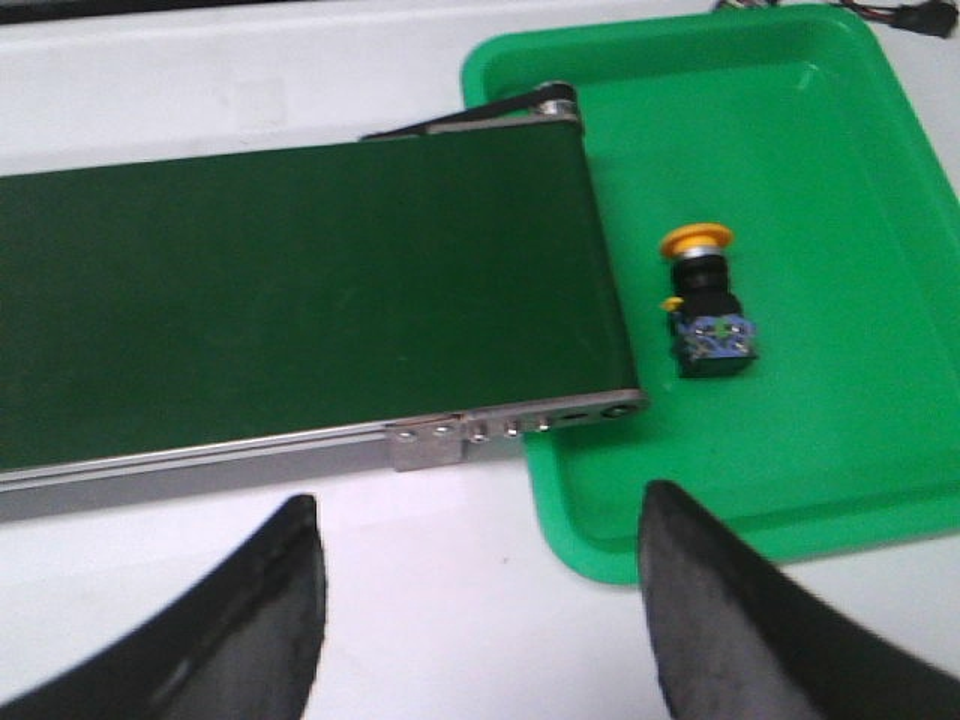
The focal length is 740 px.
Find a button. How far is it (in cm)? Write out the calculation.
Location: (707, 300)
Opposite edges: (690, 226), (720, 377)
Span in the image = √((720 − 690)² + (377 − 226)²) = 154 px
Physical span ≈ 8.0 cm
Distance from the camera = focal length × physical span ÷ span in the image = 740 × 8.0 ÷ 154 = 38.4 cm
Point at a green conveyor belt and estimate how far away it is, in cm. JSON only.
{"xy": [287, 291], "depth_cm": 32.5}
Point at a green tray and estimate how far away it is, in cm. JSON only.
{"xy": [842, 467], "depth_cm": 36.9}
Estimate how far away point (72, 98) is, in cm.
44.4
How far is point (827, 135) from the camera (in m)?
0.458
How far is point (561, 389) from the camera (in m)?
0.310
